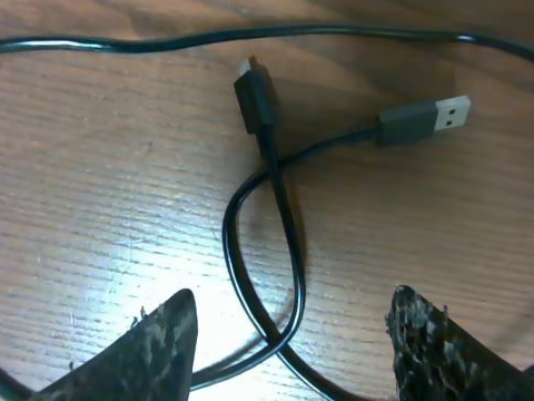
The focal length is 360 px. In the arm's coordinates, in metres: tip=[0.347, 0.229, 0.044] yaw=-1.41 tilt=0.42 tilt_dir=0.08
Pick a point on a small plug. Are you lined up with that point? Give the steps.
Small plug: at (255, 95)
Spot straight below the gripper: (282, 280)
Error right in the image ≈ -0.011 m
Error up in the image ≈ 0.073 m
Image right, in the arm's axes = (cos(yaw), sin(yaw)) = (cos(-1.41), sin(-1.41)) = (0.160, -0.987)
Image up, in the arm's axes = (-sin(yaw), cos(yaw)) = (0.987, 0.160)
Move = error right · image right + error up · image up = -0.011 · (0.160, -0.987) + 0.073 · (0.987, 0.160) = (0.070, 0.023) m
Target = tip + move = (0.347, 0.229) + (0.070, 0.023) = (0.417, 0.252) m
Distance to move = √(0.070² + 0.023²) = 0.074 m
Lined up (within 0.02 m)? 0.074 ≥ 0.02, so no
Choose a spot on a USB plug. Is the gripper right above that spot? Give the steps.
USB plug: at (425, 117)
Spot straight below the gripper: (282, 280)
Error right in the image ≈ 0.055 m
Error up in the image ≈ 0.067 m
Image right, in the arm's axes = (cos(yaw), sin(yaw)) = (cos(-1.41), sin(-1.41)) = (0.160, -0.987)
Image up, in the arm's axes = (-sin(yaw), cos(yaw)) = (0.987, 0.160)
Move = error right · image right + error up · image up = 0.055 · (0.160, -0.987) + 0.067 · (0.987, 0.160) = (0.075, -0.044) m
Target = tip + move = (0.347, 0.229) + (0.075, -0.044) = (0.422, 0.185) m
Distance to move = √(0.075² + (-0.044)²) = 0.087 m
Lined up (within 0.02 m)? 0.087 ≥ 0.02, so no
